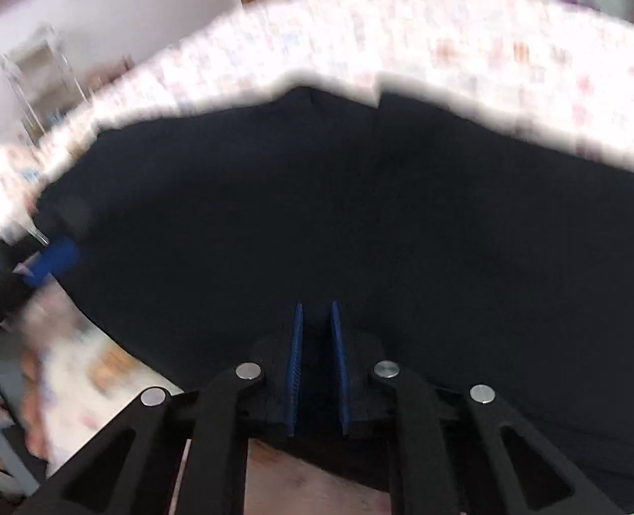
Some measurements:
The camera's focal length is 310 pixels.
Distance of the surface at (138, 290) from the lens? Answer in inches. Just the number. 5.9
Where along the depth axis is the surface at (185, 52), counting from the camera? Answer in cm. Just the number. 55.8
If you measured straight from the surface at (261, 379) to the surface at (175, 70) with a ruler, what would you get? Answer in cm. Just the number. 64.8
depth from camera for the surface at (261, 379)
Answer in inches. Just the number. 3.0
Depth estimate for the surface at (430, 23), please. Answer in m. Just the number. 0.475
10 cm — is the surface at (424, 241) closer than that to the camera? No
